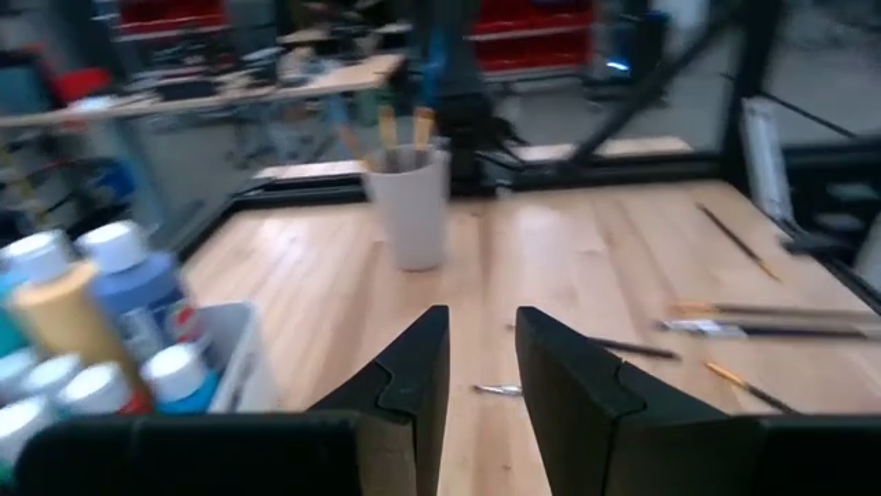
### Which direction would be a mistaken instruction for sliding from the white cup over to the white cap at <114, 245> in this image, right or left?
right

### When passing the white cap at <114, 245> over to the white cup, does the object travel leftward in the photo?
no

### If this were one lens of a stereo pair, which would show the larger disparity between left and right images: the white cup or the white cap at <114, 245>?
the white cap

